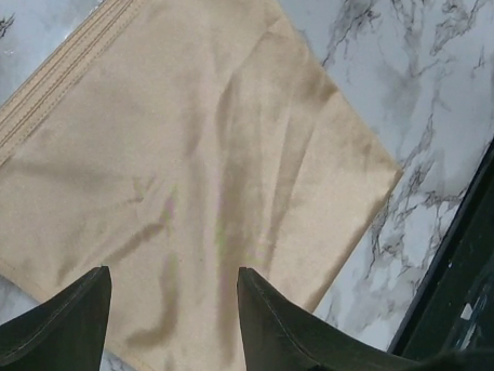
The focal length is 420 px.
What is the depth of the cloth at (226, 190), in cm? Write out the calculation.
Physical span ≈ 25.6 cm
Edge pixels: (45, 60), (337, 270)
Span in pixels = sqrt((337 - 45)^2 + (270 - 60)^2) = 360 px
Distance from the camera = focal length * physical span / span in pixels = 420 * 25.6 / 360 = 29.9 cm
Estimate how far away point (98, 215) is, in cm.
25.6
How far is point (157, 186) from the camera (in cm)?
27.0
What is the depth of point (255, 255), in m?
0.303
